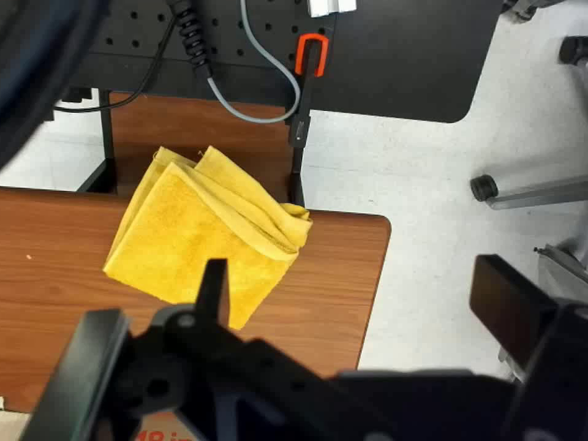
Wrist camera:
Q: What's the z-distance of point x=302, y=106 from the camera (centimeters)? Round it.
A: 41 centimetres
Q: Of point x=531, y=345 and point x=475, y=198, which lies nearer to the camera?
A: point x=531, y=345
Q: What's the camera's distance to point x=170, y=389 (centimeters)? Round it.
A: 11 centimetres
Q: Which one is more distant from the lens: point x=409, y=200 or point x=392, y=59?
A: point x=409, y=200
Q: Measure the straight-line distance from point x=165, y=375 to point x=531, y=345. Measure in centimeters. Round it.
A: 10 centimetres
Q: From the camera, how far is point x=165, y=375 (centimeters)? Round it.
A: 11 centimetres
